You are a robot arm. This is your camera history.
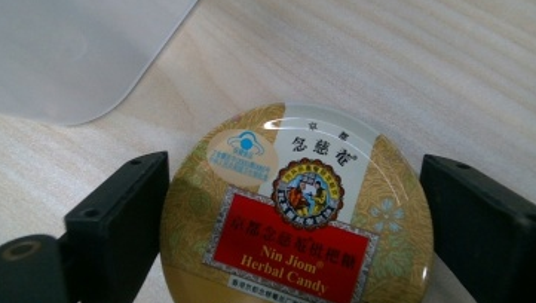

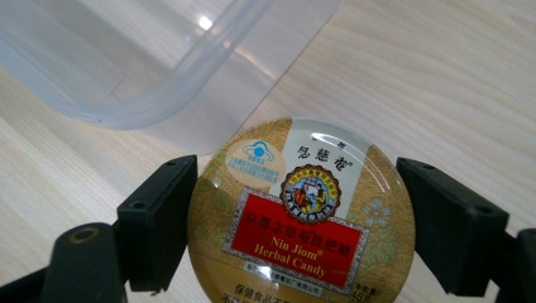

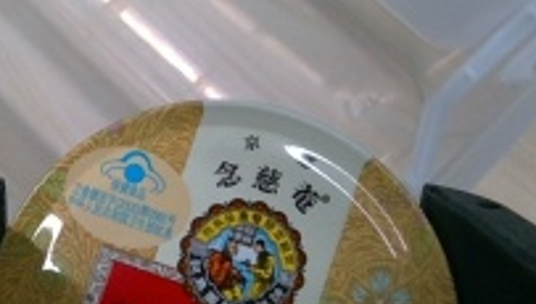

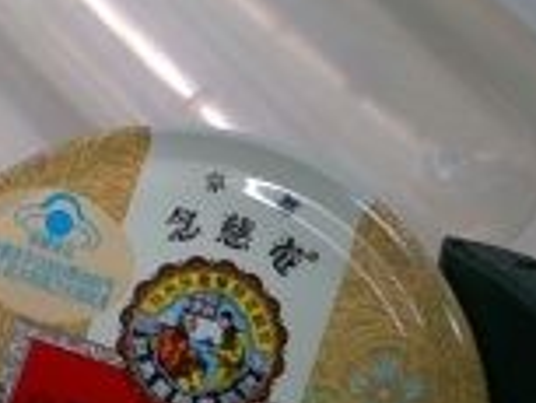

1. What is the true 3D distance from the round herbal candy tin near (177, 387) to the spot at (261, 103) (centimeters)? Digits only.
16.8
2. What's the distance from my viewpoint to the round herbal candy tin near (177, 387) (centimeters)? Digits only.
7.1
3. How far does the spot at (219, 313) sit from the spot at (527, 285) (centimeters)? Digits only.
3.6
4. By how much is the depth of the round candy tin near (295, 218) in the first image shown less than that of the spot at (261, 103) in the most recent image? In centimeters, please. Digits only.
14.9
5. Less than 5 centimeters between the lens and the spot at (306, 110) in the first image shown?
no
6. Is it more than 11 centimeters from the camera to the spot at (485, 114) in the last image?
yes
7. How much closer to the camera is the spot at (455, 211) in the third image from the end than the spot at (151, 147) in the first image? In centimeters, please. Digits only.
4.4
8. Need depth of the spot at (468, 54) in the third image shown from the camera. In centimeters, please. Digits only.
27.7
